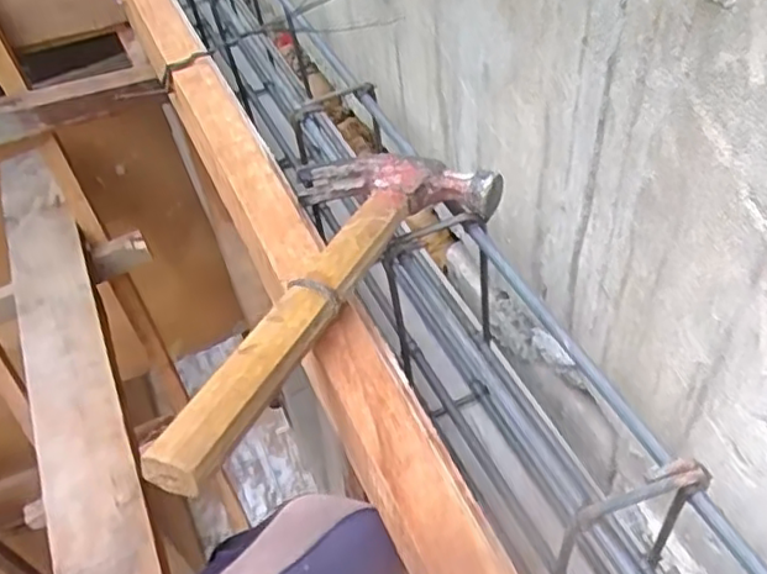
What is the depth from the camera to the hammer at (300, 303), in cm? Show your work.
Opposite edges: (157, 485), (489, 171)
Real size across the view ≈ 24.3 cm
Size in the image = √((489 − 157)² + (485 − 171)²) = 457 px
Focal length ≈ 740 px
Depth = focal length × real size / size in the image = 740 × 24.3 / 457 = 39.3 cm
